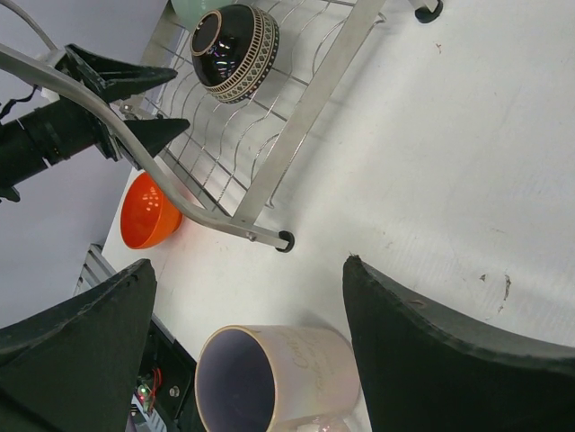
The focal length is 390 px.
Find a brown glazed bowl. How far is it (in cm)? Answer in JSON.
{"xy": [235, 35], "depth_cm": 40.5}
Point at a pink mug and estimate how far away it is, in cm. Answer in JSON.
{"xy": [275, 373], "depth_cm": 25.7}
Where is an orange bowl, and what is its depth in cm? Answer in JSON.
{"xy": [156, 211], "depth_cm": 57.7}
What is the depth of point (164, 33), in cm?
60.4
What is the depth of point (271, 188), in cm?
38.4
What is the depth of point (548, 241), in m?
0.265
